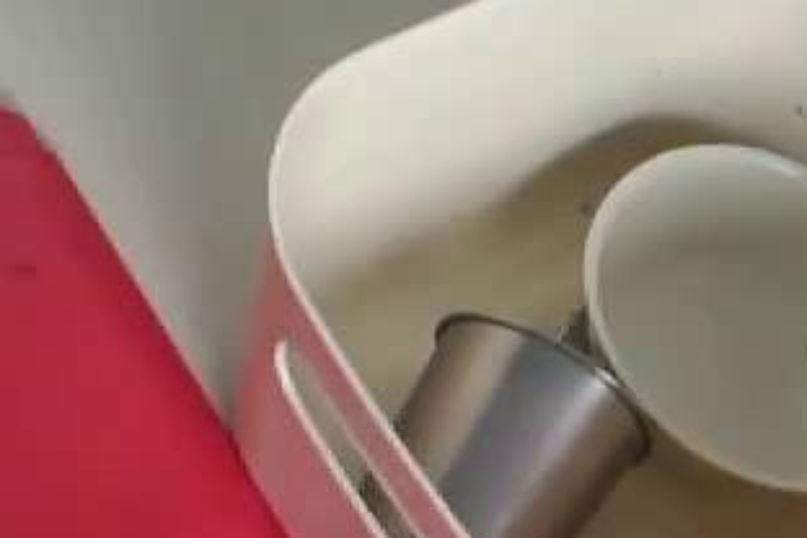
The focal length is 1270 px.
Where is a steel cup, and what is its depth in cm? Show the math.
Location: (518, 438)
Edge pixels: (422, 371), (599, 506)
Size in pixels = √((599 − 422)² + (506 − 371)²) = 223 px
True size ≈ 6.6 cm
Depth = focal length × true size ÷ size in pixels = 1270 × 6.6 ÷ 223 = 37.6 cm
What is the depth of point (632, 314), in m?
0.459
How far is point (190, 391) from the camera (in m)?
0.408
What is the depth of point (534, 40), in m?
0.355
